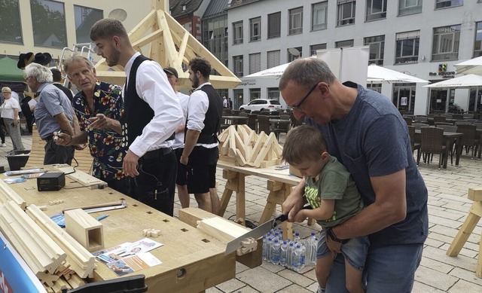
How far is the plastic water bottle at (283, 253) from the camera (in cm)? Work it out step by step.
Endpoints: (284, 240), (283, 266)
Real size ≈ 25.8 cm
Apparent size = sqrt((284 - 283)^2 + (266 - 240)^2) = 26 px
Focal length ≈ 340 px
Depth = focal length * real size / apparent size = 340 * 25.8 / 26 = 337.4 cm
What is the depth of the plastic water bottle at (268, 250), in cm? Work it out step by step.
Endpoints: (270, 235), (266, 260)
Real size ≈ 26.1 cm
Apparent size = sqrt((270 - 266)^2 + (260 - 235)^2) = 25 px
Depth = focal length * real size / apparent size = 340 * 26.1 / 25 = 355.0 cm
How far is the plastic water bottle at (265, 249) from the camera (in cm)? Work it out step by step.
Endpoints: (265, 235), (265, 260)
Real size ≈ 26.3 cm
Apparent size = 260 - 235 = 25 px
Depth = focal length * real size / apparent size = 340 * 26.3 / 25 = 357.7 cm
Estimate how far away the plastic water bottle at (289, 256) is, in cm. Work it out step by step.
Endpoints: (291, 241), (288, 268)
Real size ≈ 27.2 cm
Apparent size = sqrt((291 - 288)^2 + (268 - 241)^2) = 27 px
Depth = focal length * real size / apparent size = 340 * 27.2 / 27 = 342.5 cm
